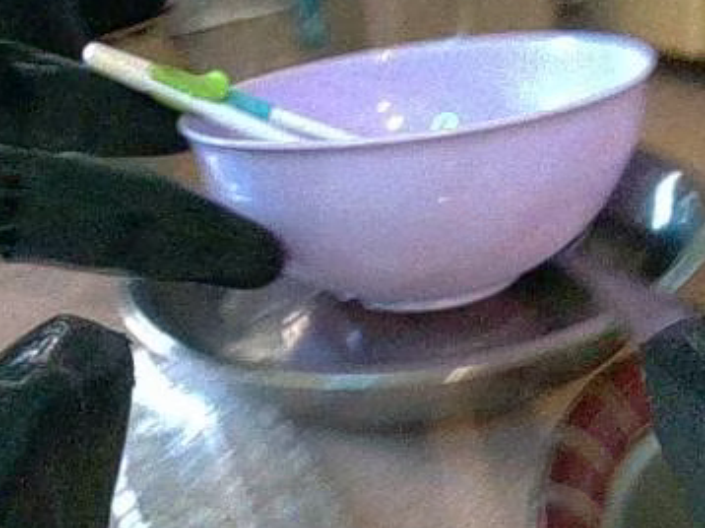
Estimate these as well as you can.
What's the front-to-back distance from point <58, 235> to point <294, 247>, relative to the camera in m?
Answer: Something like 0.028 meters.
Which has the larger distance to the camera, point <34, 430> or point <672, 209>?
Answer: Point <672, 209> is the farther one.
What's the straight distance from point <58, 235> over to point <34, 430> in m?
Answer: 0.124 meters
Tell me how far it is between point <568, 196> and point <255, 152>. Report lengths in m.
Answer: About 0.079 meters, straight-line.
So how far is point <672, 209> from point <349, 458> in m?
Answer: Around 0.126 meters.
